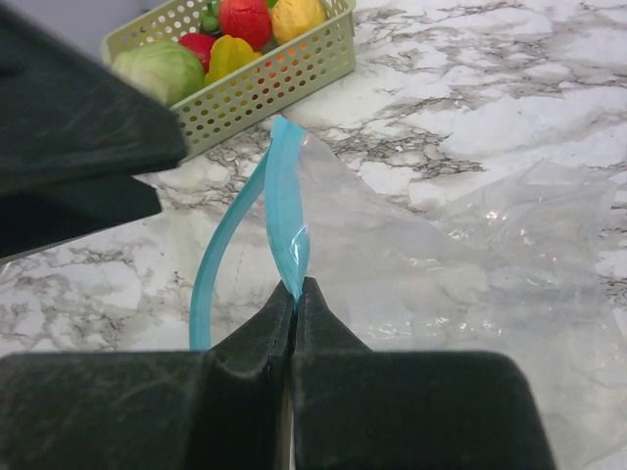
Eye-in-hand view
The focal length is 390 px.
Prompt: How far away does pixel column 576, row 345 sit from the point where this was shot? A rough figure will do. Don't use digits.
Response: Thirty centimetres.

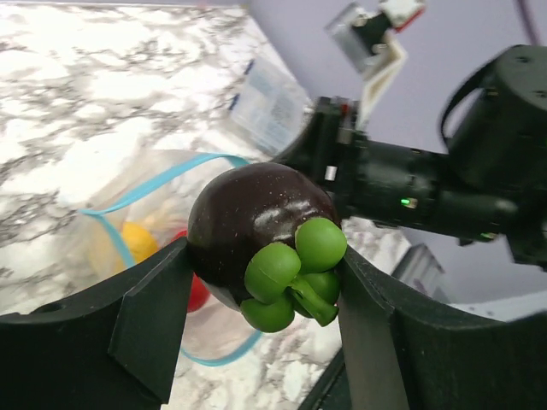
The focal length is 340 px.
Prompt: How far away does pixel column 331, row 57 sit from the point where this was shot? A rough figure will do. Don't use digits.
Response: Seventy-eight centimetres.

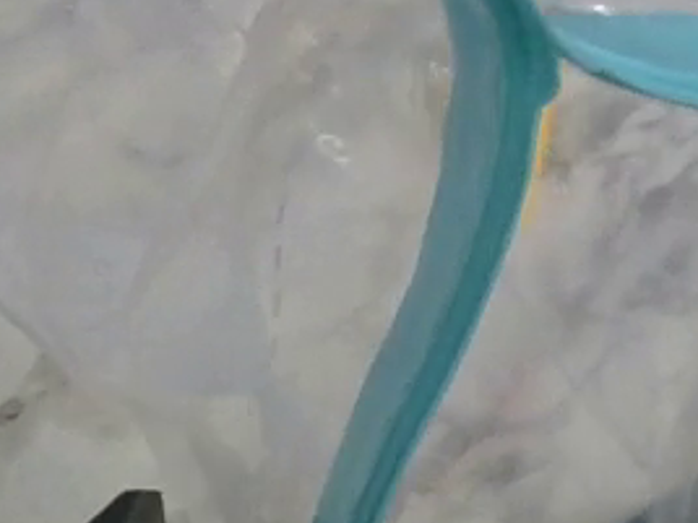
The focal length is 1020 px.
Prompt: How far away does pixel column 287, row 178 sit from the point where this was shot? A rough figure will do. Don't use digits.
Response: Thirty-nine centimetres.

